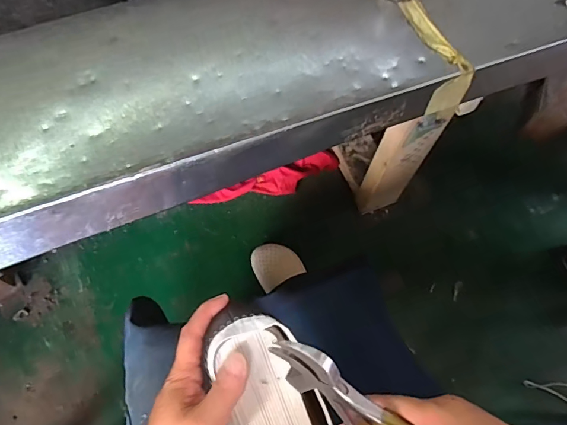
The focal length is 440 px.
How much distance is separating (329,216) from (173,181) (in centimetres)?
78.8

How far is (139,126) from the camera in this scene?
1.415ft

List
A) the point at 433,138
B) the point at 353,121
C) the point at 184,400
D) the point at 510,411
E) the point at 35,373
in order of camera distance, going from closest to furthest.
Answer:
the point at 184,400, the point at 353,121, the point at 433,138, the point at 35,373, the point at 510,411

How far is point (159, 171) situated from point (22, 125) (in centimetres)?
14.8

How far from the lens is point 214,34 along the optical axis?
47.8 cm

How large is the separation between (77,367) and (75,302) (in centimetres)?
16.0

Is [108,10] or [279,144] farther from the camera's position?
[108,10]

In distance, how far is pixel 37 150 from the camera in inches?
16.09

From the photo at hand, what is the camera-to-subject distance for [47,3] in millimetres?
544

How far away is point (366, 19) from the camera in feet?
1.641

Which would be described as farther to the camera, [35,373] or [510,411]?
[510,411]

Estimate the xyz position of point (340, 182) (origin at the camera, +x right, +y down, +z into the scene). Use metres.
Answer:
(0.142, -0.074, 1.161)

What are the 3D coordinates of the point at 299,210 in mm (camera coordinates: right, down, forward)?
(39, -2, 1170)

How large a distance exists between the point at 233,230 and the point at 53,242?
0.744 m

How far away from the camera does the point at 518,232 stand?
1200mm

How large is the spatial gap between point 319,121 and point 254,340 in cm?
22.6

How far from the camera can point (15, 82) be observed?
1.437ft

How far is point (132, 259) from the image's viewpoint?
3.588 feet

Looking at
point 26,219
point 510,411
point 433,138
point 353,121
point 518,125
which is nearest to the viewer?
point 26,219

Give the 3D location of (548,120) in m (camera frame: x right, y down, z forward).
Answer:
(0.670, -0.230, 1.191)

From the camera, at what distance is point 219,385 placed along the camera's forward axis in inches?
12.44

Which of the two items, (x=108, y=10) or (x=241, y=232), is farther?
(x=241, y=232)

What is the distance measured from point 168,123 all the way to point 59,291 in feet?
2.651
